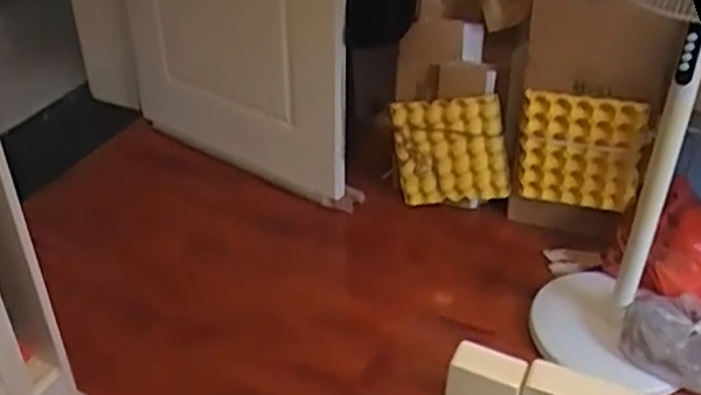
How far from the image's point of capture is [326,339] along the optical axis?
160.5 cm

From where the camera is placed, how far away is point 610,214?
1864 mm

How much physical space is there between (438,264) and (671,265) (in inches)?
23.56

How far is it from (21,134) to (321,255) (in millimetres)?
985

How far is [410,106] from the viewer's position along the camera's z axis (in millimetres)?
1969

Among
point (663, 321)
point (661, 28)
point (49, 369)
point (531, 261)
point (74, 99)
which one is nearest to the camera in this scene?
point (49, 369)

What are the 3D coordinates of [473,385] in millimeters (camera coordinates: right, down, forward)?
(171, 260, 1023)

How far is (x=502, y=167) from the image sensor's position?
194.8 centimetres

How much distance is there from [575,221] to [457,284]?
35.4 centimetres

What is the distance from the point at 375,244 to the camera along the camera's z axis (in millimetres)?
2098

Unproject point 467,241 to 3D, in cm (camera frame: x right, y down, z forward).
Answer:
(32.7, 12.2, 205.4)

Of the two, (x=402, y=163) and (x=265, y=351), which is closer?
(x=265, y=351)

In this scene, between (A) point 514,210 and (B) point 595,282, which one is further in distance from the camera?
(A) point 514,210

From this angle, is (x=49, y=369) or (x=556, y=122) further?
(x=556, y=122)

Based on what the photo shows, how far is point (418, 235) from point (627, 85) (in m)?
0.69

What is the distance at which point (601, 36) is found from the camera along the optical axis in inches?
70.72

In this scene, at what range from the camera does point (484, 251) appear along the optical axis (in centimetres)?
202.6

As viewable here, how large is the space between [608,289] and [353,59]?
81.1 cm

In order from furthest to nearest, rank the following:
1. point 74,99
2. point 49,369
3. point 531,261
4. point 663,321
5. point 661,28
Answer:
point 74,99 → point 531,261 → point 661,28 → point 663,321 → point 49,369

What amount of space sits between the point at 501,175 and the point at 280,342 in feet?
2.47

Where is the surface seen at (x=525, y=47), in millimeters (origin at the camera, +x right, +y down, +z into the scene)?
(441, -379, 1861)

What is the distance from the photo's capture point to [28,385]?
4.545 ft

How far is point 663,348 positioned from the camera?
1513mm
